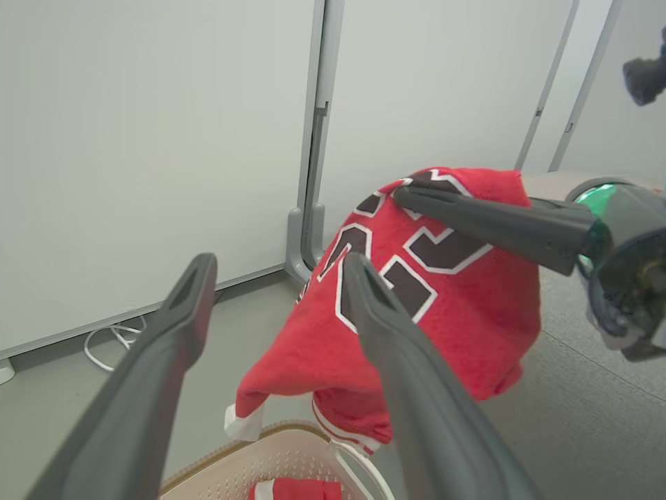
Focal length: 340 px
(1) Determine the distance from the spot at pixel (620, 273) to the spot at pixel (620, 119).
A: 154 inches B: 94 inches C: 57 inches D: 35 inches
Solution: C
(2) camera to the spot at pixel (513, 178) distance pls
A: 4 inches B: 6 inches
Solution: B
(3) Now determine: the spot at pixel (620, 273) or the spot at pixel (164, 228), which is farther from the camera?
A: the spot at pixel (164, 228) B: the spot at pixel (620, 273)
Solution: A
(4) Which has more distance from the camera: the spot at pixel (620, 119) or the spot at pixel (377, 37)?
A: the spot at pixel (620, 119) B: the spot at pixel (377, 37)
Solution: A
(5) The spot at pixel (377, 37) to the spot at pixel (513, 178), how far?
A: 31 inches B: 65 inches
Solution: A
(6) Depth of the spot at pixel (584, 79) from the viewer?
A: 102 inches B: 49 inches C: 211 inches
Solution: B
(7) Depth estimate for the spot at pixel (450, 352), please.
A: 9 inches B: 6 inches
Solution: B
